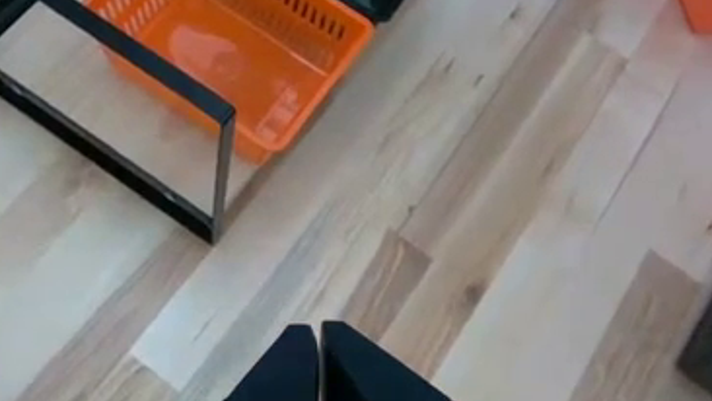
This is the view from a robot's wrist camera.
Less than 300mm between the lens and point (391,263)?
nope
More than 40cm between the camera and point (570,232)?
yep
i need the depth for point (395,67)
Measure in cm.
Point (395,67) sits about 53.3cm away.
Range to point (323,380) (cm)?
I'd estimate 9.0cm.
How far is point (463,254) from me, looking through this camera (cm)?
It's about 48.6cm away.
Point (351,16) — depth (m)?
Somewhere near 0.409m.
